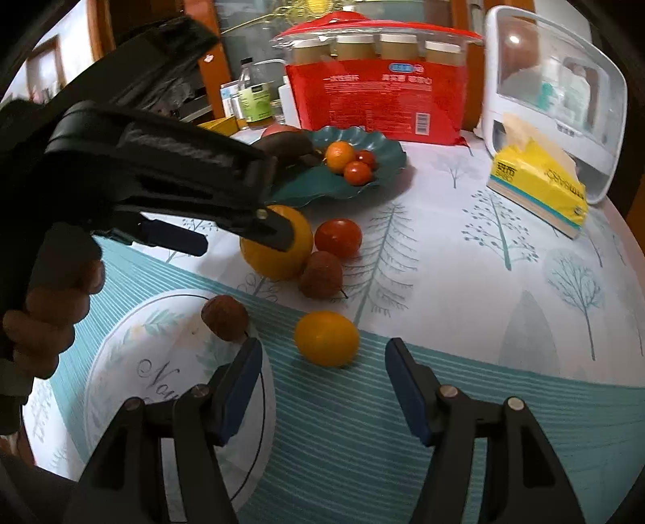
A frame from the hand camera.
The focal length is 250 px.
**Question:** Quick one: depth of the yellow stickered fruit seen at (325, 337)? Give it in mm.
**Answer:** It's roughly 126 millimeters from the lens.

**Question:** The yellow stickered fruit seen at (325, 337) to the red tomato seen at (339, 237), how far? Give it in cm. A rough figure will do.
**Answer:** Just about 8 centimeters.

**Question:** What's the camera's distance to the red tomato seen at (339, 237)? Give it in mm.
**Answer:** Roughly 179 millimeters.

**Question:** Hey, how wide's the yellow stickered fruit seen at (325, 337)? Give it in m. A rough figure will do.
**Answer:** Looks like 0.04 meters.

